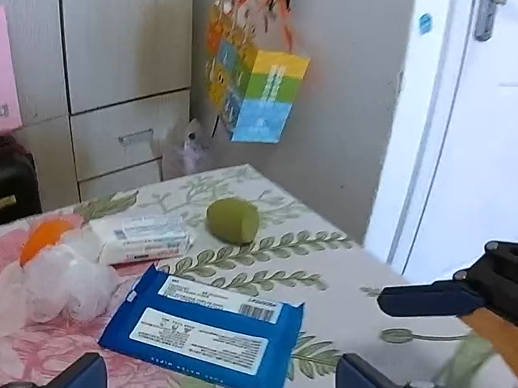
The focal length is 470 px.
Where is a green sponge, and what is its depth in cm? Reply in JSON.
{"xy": [234, 219], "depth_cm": 41.5}
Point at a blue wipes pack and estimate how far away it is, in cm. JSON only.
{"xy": [198, 330], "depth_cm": 31.9}
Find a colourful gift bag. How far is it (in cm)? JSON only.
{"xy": [254, 80], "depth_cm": 79.7}
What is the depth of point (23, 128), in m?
1.001
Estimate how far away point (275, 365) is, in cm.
29.6
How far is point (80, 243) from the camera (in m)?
0.348
